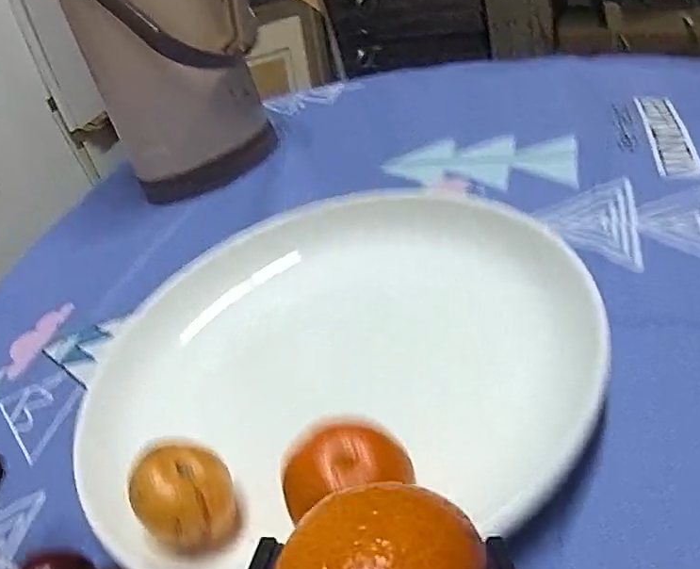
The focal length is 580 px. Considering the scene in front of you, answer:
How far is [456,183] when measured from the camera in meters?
0.430

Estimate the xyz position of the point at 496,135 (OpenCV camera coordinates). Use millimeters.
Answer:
(125, -135, 488)

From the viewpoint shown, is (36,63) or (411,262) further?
(36,63)

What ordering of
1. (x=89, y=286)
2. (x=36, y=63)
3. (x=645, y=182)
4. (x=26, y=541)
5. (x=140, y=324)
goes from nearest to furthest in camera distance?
1. (x=26, y=541)
2. (x=140, y=324)
3. (x=645, y=182)
4. (x=89, y=286)
5. (x=36, y=63)

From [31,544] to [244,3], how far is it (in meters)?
0.495

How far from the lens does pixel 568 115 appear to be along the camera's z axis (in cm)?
49.0

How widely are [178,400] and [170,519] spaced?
10.9 cm

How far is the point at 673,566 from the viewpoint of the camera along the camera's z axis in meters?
0.162

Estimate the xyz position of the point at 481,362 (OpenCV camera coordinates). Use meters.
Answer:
(0.061, 0.035, 0.262)

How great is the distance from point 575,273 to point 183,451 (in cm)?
18.7

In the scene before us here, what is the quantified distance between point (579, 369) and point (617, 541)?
0.070 meters

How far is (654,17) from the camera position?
3.654ft

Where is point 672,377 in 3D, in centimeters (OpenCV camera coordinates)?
(14.4, 3.6, 22.9)

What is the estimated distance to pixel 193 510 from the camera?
0.201 meters

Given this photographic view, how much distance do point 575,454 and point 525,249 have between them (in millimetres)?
134

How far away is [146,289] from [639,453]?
367mm

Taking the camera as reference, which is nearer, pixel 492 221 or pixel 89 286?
pixel 492 221

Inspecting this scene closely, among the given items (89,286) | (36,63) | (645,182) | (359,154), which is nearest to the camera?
(645,182)

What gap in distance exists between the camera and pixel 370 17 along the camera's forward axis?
1397 mm

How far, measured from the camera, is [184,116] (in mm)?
533

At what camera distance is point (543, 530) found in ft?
0.626

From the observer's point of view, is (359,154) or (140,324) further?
(359,154)

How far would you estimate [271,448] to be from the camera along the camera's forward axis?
257 mm
